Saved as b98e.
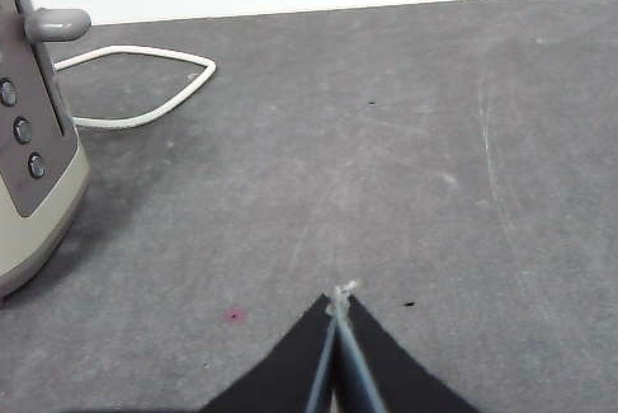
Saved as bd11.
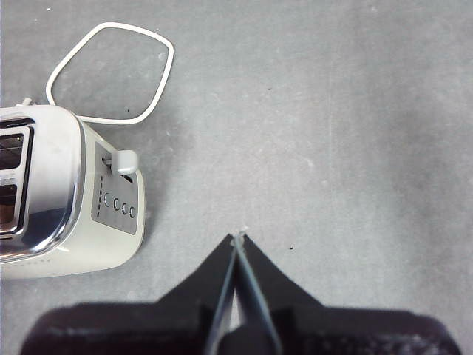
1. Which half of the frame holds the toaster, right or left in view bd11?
left
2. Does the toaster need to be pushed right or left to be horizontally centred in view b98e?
right
